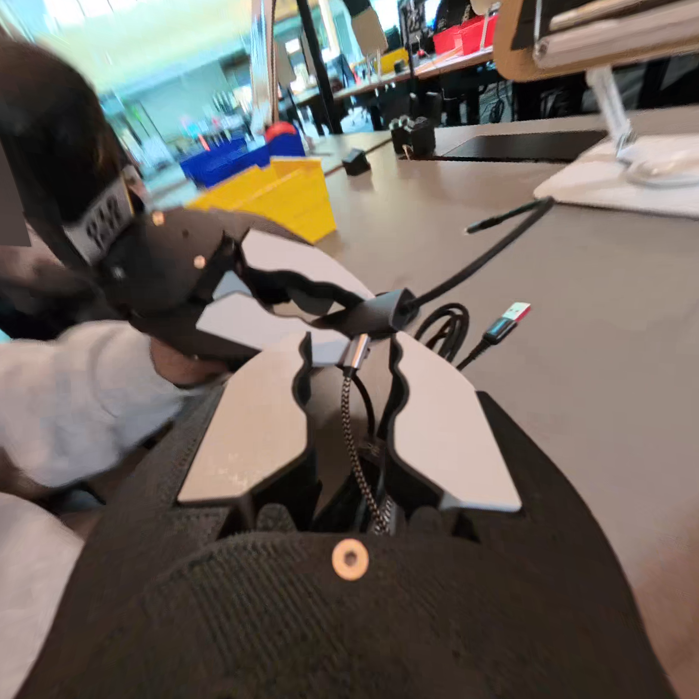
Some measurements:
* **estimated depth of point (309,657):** 4.0 centimetres
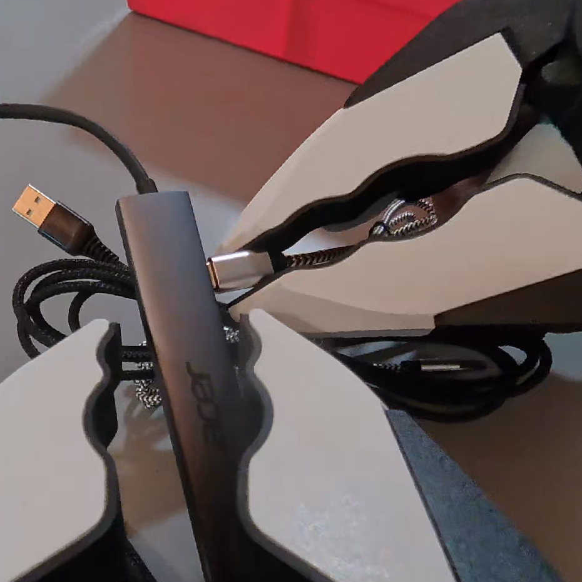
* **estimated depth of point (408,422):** 9.6 centimetres
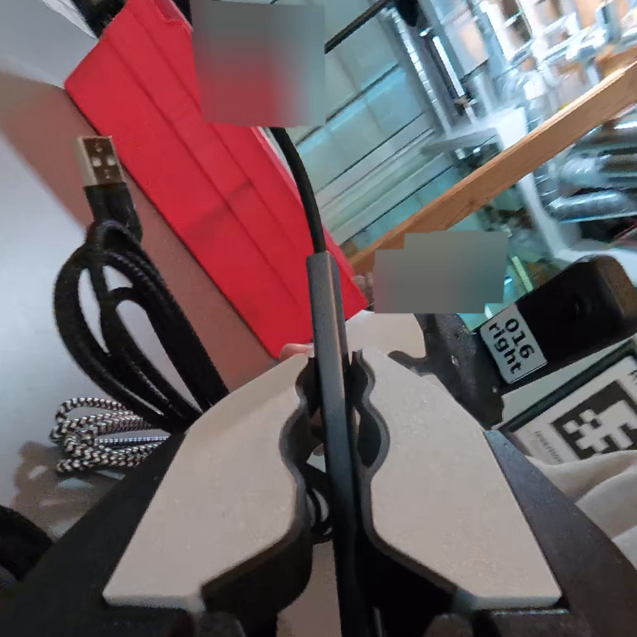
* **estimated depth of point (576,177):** 364.6 centimetres
